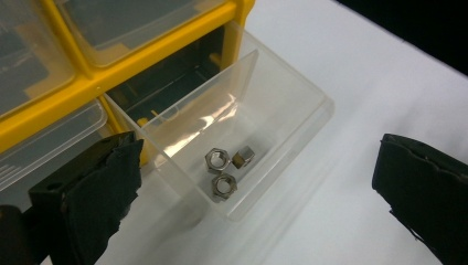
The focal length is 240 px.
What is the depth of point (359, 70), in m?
0.350
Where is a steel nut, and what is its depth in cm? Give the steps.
Pixel: (243, 157)
Edge pixels: (235, 165), (251, 149)
Size in pixels = sqrt((251 - 235)^2 + (165 - 149)^2) = 23 px
True size: about 2.3 cm
Depth = focal length * true size / size in pixels = 240 * 2.3 / 23 = 24.0 cm
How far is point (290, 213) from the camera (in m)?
0.233
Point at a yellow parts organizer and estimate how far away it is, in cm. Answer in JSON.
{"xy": [34, 115], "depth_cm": 12.2}
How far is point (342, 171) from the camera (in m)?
0.264
